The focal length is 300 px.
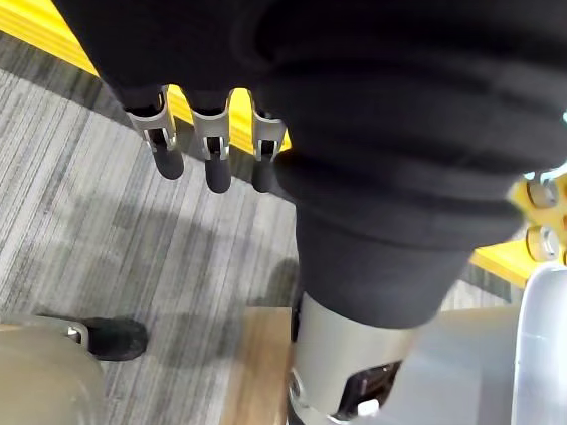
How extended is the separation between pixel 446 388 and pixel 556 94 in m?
0.29

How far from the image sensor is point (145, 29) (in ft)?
0.21

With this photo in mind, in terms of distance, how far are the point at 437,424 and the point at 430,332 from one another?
3.15 inches

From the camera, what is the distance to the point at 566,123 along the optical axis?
5.2cm

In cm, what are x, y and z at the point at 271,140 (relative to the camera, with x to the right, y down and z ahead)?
(-0.7, -3.8, 16.4)

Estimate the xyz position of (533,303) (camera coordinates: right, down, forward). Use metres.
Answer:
(0.183, 0.067, 0.224)

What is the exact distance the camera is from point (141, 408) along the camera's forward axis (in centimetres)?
48.7

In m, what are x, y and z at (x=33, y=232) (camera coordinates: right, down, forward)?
(-0.395, 0.032, 0.471)

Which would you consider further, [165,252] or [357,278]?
[165,252]

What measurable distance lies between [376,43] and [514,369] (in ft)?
0.89

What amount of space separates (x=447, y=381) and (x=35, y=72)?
0.73 m

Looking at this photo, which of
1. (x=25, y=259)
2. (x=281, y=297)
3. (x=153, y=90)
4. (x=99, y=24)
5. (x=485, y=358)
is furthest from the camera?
(x=281, y=297)

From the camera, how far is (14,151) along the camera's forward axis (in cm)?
48.1

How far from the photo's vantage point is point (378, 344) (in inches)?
3.24

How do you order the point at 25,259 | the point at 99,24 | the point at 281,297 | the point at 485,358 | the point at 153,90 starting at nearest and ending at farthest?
the point at 99,24 < the point at 153,90 < the point at 485,358 < the point at 25,259 < the point at 281,297

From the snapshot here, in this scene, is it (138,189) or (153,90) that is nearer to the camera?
(153,90)

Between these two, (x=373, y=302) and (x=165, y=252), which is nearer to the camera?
(x=373, y=302)

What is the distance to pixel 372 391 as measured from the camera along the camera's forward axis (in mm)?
99

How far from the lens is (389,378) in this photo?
0.328 ft

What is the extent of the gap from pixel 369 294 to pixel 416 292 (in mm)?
10

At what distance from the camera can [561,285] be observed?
218mm

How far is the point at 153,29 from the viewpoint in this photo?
6.3cm
